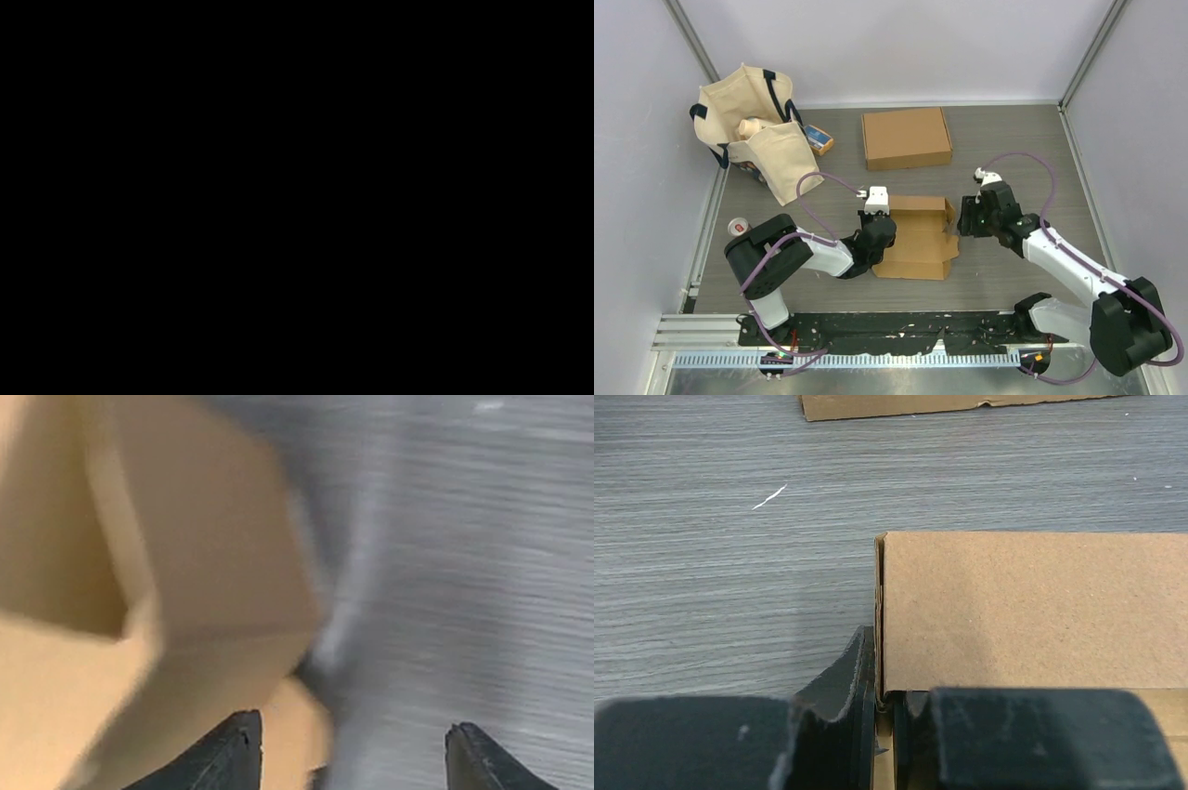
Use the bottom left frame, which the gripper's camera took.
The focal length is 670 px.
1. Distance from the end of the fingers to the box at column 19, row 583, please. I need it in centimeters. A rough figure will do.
Around 7 cm
